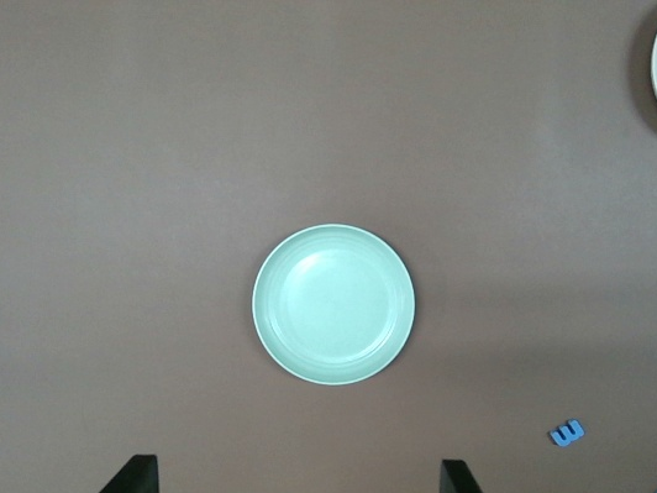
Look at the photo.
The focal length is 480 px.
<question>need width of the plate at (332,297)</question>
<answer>Approx. 19.9 centimetres.</answer>
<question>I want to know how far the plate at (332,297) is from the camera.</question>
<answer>Approx. 60.9 centimetres.</answer>
